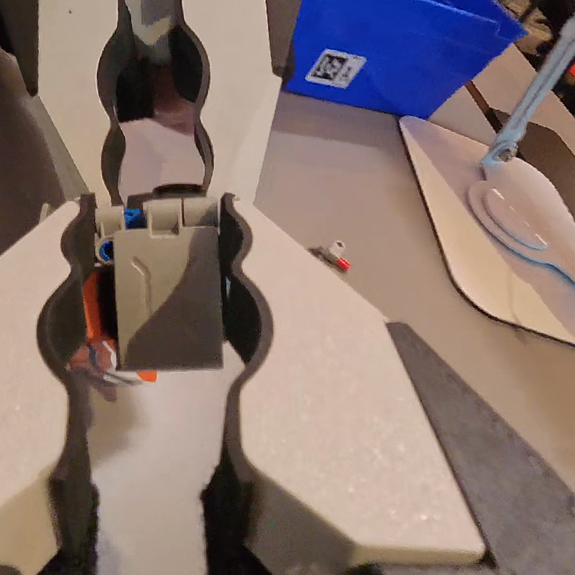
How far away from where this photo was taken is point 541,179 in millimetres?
616

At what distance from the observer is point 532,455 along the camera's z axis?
0.08 m

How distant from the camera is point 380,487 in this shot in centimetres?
7.4

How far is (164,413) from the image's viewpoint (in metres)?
0.26

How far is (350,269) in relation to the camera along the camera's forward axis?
0.39 metres

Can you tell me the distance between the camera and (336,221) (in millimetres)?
411

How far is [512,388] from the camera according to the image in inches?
15.60

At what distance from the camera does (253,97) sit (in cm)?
17.0

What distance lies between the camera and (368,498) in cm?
7.3
